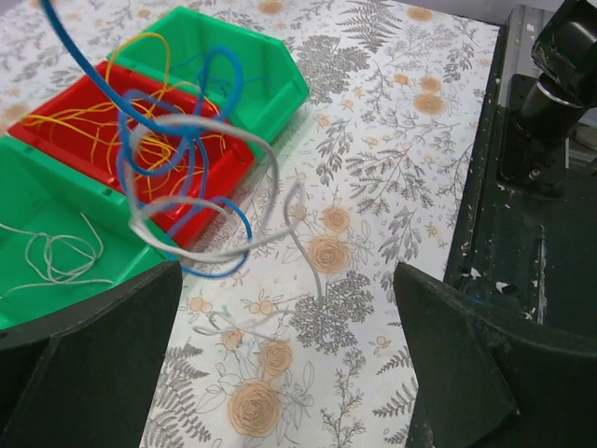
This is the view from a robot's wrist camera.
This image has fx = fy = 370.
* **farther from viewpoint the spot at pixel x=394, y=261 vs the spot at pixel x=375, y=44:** the spot at pixel x=375, y=44
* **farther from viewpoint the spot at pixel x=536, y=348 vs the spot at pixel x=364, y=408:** the spot at pixel x=364, y=408
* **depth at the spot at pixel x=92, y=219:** 13.6 in
